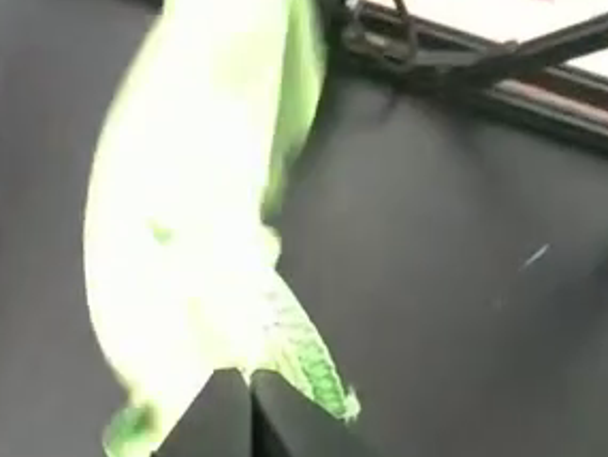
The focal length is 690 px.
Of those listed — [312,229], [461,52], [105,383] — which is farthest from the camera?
[461,52]

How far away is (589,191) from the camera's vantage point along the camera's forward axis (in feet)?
2.068

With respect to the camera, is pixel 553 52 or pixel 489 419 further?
pixel 553 52

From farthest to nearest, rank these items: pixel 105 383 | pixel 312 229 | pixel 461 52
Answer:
pixel 461 52 > pixel 312 229 > pixel 105 383

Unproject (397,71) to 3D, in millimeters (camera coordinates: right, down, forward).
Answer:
(80, -140, 660)

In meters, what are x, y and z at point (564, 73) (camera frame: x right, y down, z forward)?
(0.230, -0.138, 0.686)

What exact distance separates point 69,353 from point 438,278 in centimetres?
28.1

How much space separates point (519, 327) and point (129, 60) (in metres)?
0.392

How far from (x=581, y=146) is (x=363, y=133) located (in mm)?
194

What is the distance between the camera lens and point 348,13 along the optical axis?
2.161 ft

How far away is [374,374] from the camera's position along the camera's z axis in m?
0.490

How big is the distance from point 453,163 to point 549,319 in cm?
15.3

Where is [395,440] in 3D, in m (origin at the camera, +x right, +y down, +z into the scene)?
(0.059, 0.141, 0.465)

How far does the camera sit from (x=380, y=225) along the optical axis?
56.5 centimetres

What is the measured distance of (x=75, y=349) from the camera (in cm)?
45.1

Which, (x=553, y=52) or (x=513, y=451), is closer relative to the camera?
(x=513, y=451)

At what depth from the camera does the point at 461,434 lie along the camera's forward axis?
479 mm

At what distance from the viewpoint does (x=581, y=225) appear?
60.6cm

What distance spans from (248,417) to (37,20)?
0.626 m

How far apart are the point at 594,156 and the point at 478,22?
0.178 m

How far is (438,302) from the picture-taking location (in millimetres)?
535

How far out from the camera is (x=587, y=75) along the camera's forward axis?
0.691m

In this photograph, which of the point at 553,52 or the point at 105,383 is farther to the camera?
the point at 553,52
